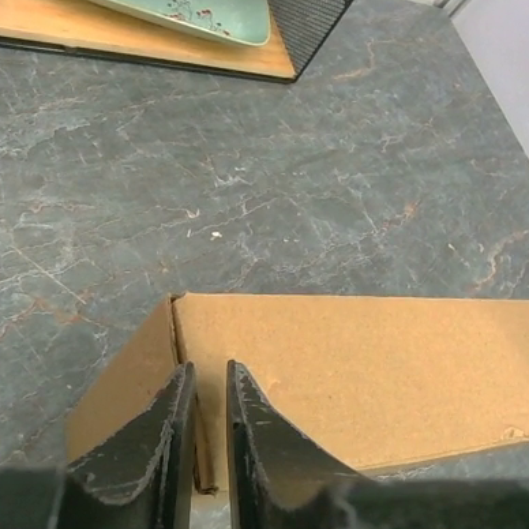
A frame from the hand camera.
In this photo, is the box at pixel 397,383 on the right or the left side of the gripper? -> Right
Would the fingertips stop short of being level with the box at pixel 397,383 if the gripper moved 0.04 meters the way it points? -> No
